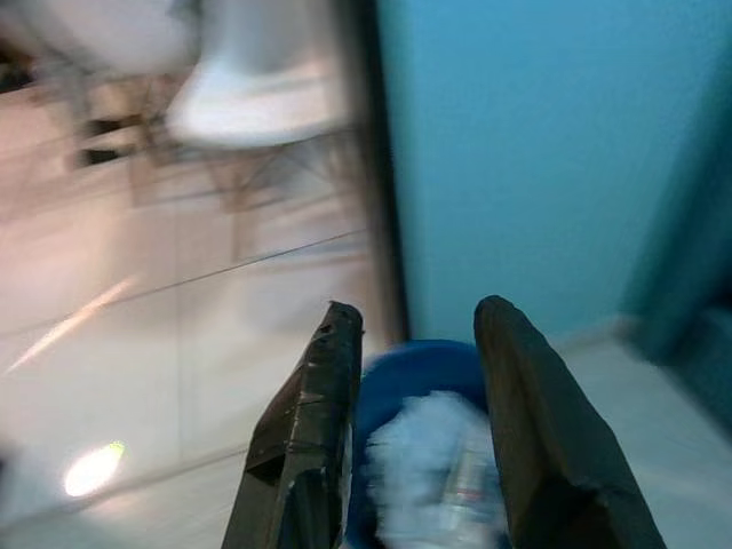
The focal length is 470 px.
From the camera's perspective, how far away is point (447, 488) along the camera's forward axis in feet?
1.96

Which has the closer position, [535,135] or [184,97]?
[535,135]

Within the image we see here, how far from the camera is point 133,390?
94.7 cm

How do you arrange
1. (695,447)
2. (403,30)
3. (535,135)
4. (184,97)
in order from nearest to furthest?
(403,30)
(535,135)
(695,447)
(184,97)

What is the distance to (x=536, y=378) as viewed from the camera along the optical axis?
74mm

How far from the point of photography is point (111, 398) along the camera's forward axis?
3.083 feet

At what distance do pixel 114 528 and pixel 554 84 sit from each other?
3.105 ft

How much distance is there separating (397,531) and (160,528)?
459mm

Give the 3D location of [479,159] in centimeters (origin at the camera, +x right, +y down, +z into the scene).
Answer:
(12.9, -13.2, 55.4)

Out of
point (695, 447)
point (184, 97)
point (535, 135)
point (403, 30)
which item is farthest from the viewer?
point (184, 97)

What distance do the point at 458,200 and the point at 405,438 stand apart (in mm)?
334

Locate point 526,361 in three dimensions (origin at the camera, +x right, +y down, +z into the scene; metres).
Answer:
(0.026, 0.015, 0.078)

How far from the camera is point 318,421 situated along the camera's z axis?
0.215ft

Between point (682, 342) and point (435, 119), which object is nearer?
point (435, 119)

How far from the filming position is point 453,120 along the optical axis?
50.6 cm

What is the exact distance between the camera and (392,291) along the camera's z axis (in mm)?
666

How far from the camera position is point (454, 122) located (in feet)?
1.67

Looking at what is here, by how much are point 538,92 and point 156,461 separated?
0.86 meters

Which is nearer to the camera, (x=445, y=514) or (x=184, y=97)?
(x=445, y=514)

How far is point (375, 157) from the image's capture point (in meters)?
0.51

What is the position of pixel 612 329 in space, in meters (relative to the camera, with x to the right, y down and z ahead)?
(0.466, 0.114, 0.900)

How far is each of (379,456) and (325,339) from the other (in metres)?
0.60

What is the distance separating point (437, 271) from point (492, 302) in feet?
1.91
